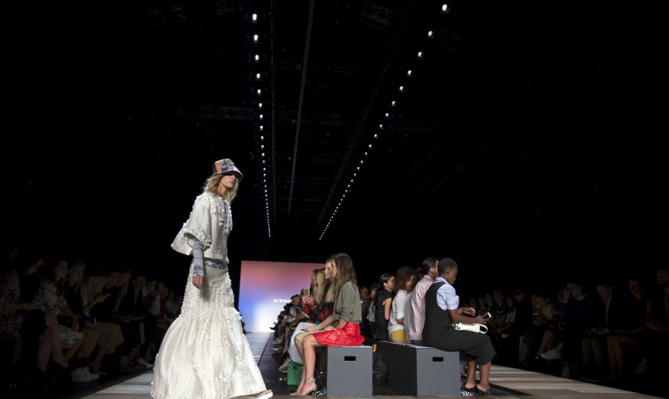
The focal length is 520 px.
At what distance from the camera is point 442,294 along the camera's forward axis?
12.8 ft

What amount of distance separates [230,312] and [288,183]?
9.81 metres

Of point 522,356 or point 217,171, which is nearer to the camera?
point 217,171

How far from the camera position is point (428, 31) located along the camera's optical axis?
5336 mm

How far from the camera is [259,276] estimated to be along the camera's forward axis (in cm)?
1512

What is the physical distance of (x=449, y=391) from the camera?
12.4 feet

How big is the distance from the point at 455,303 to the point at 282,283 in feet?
37.9

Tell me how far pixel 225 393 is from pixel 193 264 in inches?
24.9

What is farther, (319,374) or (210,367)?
(319,374)

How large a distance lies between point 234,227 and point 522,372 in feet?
33.6

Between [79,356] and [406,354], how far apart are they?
294 cm

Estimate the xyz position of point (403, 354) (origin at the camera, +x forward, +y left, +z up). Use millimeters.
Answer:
(4160, -551, -1249)

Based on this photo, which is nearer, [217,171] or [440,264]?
[217,171]

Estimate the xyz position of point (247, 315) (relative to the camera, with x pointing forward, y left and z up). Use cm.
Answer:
(1485, 249, -333)

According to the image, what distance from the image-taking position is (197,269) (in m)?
2.48

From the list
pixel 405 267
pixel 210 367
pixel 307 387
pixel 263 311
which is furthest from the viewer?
pixel 263 311

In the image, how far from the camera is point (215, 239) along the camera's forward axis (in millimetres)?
2662

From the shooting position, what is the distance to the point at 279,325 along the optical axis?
9984 mm

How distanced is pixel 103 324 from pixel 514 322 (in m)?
5.73

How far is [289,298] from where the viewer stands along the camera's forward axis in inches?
590

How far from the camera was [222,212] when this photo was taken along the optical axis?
2.74m

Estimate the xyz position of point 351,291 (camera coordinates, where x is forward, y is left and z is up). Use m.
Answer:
(3.87, -0.12, -0.69)

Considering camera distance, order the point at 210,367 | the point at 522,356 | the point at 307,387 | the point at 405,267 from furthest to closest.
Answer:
the point at 522,356
the point at 405,267
the point at 307,387
the point at 210,367
